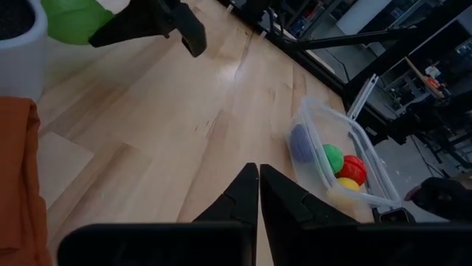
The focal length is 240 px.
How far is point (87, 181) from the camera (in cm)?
19.8
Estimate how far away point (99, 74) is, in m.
0.267
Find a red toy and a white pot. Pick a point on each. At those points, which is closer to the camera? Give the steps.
Red toy: at (352, 171), depth ~ 37.9 cm
White pot: at (23, 48), depth ~ 16.1 cm
Compare the depths: 16.1 < 37.9
Closer: white pot
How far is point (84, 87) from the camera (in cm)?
24.8
